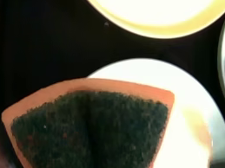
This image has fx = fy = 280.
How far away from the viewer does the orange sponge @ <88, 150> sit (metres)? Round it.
The orange sponge @ <88, 150> has a depth from the camera of 0.09 meters.
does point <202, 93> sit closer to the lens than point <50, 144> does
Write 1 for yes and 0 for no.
0
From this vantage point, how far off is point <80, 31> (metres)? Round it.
The distance from the camera to point <80, 31> is 0.22 meters.
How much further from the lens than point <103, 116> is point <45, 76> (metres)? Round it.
The depth of point <45, 76> minus the depth of point <103, 116> comes out to 0.12 meters.
